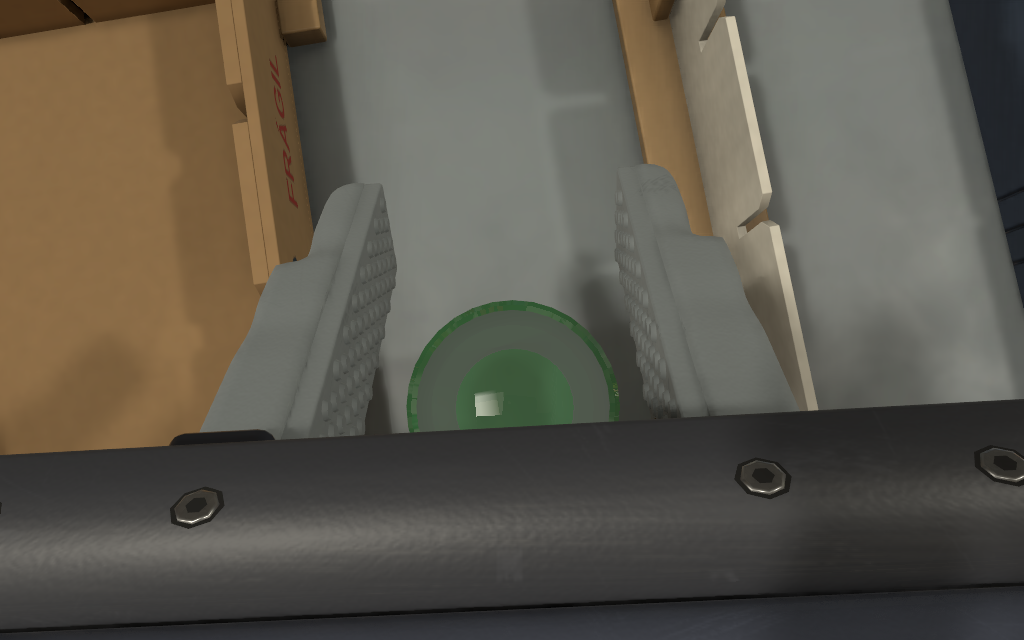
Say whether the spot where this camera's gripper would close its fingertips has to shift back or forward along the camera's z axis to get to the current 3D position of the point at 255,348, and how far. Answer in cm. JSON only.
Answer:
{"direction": "back", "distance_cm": 4.8}

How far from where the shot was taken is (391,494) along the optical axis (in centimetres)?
7.3

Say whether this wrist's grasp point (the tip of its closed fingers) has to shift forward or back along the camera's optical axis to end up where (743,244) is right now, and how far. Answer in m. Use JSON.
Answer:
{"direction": "forward", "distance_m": 0.101}

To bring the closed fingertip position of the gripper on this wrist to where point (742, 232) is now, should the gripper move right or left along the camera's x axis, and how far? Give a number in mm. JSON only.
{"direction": "right", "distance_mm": 78}

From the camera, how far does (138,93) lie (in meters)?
0.309

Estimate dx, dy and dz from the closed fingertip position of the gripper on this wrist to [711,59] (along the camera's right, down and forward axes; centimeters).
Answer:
(6.7, -6.4, 10.1)

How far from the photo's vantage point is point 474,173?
309mm

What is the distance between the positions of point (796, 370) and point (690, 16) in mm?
129

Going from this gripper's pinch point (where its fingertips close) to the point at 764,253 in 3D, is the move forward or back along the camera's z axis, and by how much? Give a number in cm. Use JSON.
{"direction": "forward", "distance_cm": 8.2}

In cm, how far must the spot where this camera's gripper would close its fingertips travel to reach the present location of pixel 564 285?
14.3

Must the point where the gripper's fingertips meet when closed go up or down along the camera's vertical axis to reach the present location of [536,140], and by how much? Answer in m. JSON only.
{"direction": "up", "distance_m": 0.048}

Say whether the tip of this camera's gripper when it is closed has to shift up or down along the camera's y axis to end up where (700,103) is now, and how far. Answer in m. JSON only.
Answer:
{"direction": "up", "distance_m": 0.056}

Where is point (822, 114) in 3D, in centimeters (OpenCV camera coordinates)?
(11.9, -7.9, 31.0)

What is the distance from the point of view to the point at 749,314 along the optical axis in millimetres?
113

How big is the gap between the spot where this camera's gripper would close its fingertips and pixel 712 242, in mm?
48

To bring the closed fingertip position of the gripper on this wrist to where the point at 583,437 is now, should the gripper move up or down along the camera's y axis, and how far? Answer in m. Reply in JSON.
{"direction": "down", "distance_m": 0.031}

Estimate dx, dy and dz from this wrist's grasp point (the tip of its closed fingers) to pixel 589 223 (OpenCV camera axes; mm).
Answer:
(31, -16, 144)

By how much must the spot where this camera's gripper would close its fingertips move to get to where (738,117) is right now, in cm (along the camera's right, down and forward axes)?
(7.1, -4.1, 8.5)

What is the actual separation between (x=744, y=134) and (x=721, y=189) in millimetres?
35
